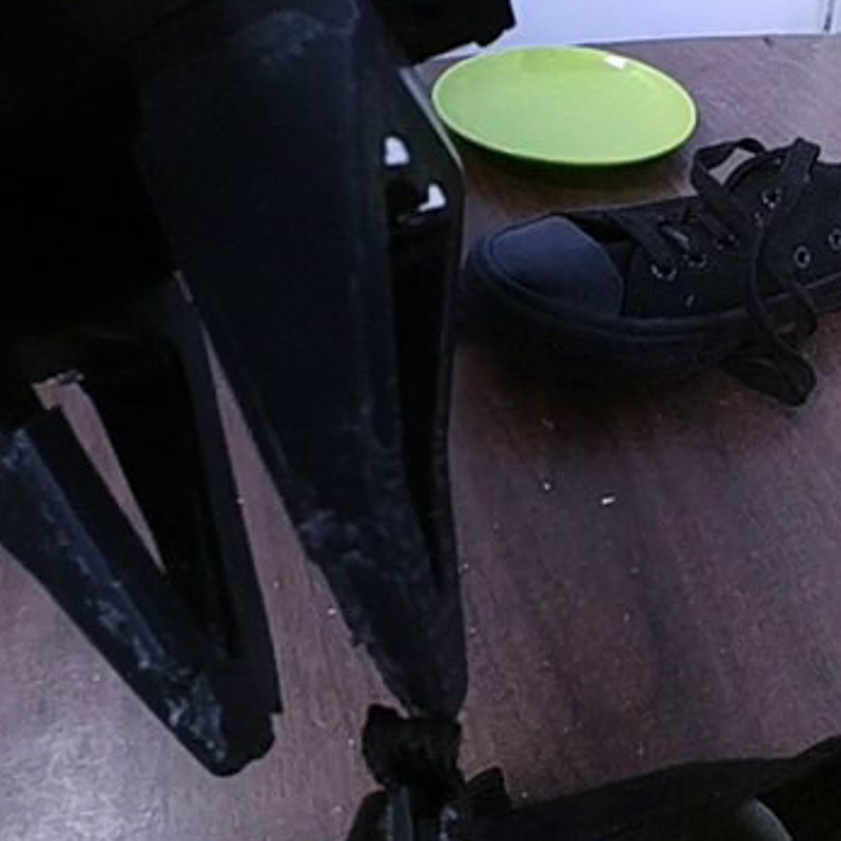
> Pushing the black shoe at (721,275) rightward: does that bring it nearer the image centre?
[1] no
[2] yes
[1]
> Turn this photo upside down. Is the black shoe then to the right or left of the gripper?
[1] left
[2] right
[1]
